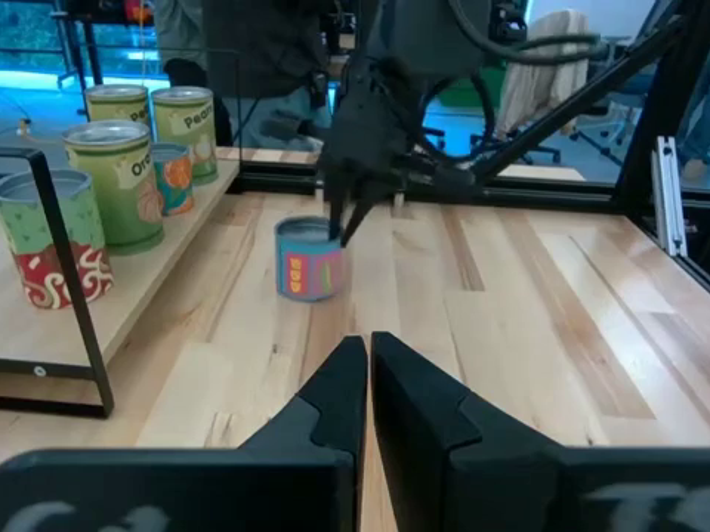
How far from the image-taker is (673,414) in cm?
36.2

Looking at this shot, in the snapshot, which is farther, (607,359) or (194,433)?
(607,359)

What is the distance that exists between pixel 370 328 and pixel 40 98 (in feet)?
13.416

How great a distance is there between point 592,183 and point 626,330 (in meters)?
0.338

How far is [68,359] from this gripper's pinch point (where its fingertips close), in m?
0.260

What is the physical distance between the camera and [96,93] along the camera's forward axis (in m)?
0.470

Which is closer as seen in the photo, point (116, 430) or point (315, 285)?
point (116, 430)

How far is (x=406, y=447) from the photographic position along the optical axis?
0.078m

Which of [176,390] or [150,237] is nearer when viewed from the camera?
[176,390]

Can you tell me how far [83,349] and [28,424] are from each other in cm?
6.2

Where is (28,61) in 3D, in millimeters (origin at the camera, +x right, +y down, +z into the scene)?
(-2427, -1528, 3386)

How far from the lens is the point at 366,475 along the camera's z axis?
0.293 meters

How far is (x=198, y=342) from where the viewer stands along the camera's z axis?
0.383m

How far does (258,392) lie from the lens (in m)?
0.343

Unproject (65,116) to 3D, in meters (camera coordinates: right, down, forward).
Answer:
(-2.033, -1.057, 3.222)

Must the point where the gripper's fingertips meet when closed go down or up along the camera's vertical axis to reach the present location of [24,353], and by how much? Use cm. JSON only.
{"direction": "down", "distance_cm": 3.6}

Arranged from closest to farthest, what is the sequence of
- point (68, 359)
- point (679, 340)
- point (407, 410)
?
point (407, 410) < point (68, 359) < point (679, 340)

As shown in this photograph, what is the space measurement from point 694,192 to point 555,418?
52.9cm

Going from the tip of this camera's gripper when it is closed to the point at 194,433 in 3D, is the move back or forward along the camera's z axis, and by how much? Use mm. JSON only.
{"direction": "forward", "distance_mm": 195}

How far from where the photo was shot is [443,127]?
3.556 metres

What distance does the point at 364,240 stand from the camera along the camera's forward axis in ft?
1.829

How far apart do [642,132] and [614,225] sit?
0.120m

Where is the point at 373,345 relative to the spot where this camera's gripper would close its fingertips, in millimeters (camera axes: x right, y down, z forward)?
(2, -3, -6)

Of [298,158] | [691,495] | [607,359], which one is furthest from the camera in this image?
[298,158]

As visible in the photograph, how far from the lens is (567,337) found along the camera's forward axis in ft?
1.410

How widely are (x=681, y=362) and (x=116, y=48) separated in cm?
377.9

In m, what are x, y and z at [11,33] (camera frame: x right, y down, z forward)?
(-2.499, -1.696, 3.296)
